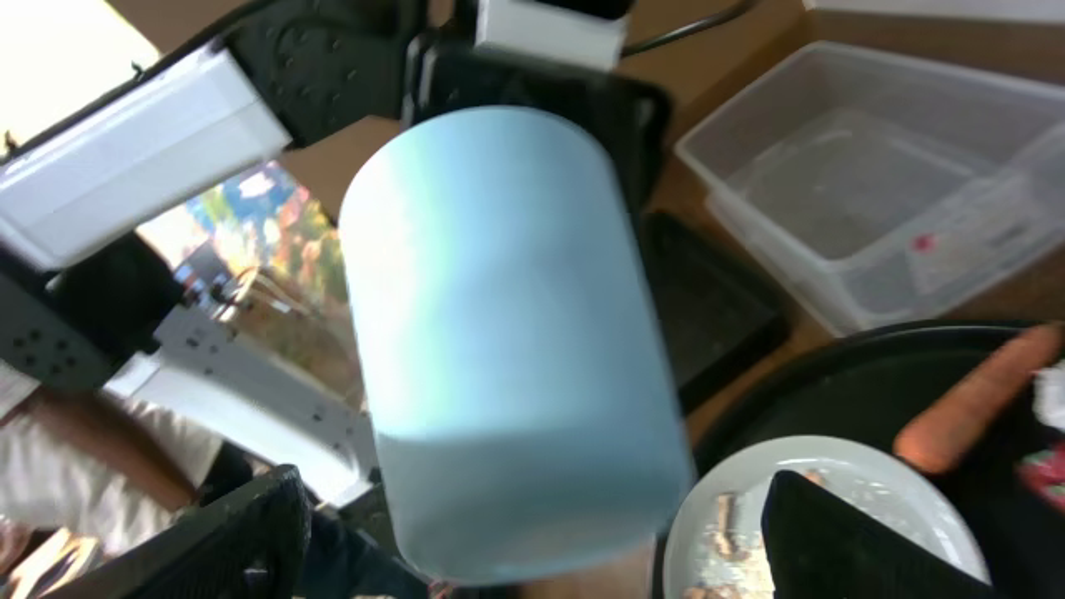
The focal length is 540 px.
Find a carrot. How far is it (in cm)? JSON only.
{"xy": [941, 433], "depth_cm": 33.4}
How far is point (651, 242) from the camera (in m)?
0.707
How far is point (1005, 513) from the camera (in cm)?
31.4
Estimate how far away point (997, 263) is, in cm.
39.8
